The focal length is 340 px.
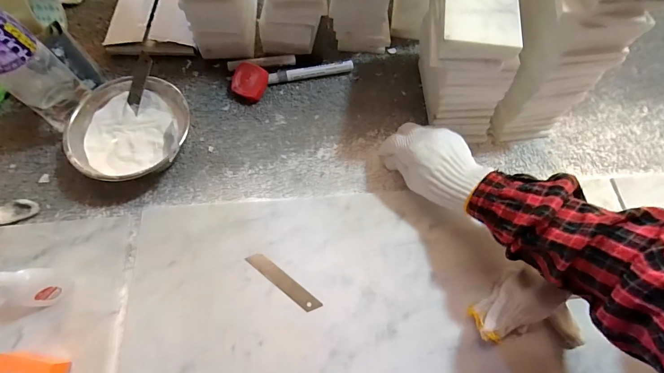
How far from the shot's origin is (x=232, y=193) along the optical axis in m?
0.449

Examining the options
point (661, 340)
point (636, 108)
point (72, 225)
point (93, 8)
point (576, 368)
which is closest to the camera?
point (661, 340)

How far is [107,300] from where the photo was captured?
384 millimetres

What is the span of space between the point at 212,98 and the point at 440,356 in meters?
0.451

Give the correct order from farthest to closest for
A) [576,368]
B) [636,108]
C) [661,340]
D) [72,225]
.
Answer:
1. [636,108]
2. [72,225]
3. [576,368]
4. [661,340]

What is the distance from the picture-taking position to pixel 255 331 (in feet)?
1.234

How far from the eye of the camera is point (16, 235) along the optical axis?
1.316 feet

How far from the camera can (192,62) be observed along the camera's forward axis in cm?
52.9

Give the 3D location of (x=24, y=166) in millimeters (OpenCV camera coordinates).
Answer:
(-411, -27, 457)

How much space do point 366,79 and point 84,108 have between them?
0.387 m

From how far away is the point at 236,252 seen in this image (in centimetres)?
40.8

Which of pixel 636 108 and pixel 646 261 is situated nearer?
pixel 646 261

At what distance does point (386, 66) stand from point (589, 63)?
0.857 ft

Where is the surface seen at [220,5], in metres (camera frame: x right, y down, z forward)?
(-0.147, -0.240, 0.453)

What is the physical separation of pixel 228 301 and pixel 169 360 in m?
0.081

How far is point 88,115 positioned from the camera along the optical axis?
441 millimetres

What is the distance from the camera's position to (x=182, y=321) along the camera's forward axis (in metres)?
0.380

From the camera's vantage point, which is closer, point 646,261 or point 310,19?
point 646,261

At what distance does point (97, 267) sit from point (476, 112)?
0.500 m

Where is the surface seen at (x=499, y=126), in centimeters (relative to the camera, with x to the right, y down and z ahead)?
(23.5, -8.5, 48.2)

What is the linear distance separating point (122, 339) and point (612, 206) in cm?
60.9

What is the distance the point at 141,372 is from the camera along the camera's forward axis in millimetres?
358

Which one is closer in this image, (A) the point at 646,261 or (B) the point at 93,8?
(A) the point at 646,261
